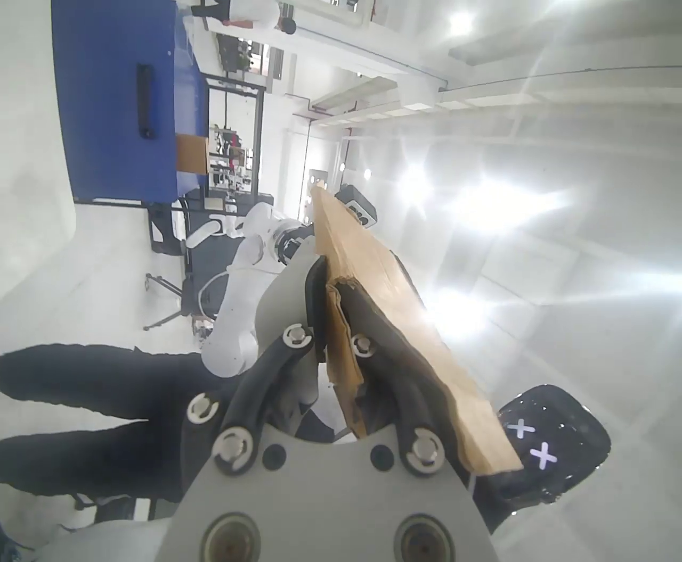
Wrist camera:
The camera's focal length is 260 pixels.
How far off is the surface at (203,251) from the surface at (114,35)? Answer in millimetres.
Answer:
The distance is about 3800 millimetres.
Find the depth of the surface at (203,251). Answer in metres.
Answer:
Maybe 3.889 metres.
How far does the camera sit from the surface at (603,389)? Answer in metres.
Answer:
That's 3.127 metres.
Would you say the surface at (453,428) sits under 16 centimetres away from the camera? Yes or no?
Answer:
Yes.
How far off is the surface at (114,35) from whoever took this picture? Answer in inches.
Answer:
It's 16.6 inches away.
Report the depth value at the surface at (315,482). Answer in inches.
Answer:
Depth: 2.2 inches.
